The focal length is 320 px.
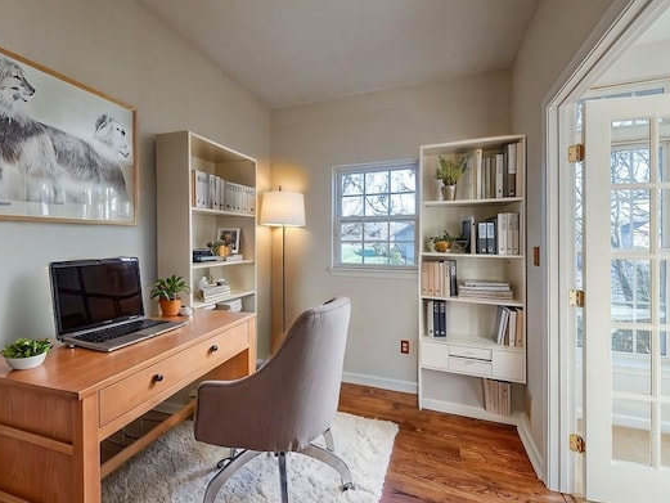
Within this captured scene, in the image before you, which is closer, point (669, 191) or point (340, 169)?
point (669, 191)

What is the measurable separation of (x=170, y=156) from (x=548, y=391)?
2467 millimetres

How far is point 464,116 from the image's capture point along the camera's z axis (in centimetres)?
248

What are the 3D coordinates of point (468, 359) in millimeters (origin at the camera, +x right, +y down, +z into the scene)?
(913, 732, 2201)

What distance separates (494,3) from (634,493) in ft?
8.41

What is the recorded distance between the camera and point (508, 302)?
2127 mm

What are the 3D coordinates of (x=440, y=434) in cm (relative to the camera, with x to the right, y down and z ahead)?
(68, 117, 208)

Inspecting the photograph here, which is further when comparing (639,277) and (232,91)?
(232,91)

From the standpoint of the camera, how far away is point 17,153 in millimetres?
1306

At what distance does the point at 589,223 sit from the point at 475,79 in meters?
1.52

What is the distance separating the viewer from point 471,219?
89.6 inches

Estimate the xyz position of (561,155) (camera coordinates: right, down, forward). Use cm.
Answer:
(114, -49, 160)

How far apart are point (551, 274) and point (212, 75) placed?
8.51 ft

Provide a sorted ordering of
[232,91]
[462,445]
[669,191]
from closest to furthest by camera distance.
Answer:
1. [669,191]
2. [462,445]
3. [232,91]

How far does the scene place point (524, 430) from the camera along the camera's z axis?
205cm

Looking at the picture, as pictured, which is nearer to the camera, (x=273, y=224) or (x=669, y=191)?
(x=669, y=191)

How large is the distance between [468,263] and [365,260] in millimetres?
849

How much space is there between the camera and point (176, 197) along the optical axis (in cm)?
190

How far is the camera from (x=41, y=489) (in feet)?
3.37

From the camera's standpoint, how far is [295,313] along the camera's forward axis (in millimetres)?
3027

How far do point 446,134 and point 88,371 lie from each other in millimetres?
2622

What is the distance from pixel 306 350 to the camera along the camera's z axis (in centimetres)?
123

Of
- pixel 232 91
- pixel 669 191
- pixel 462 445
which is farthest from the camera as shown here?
pixel 232 91
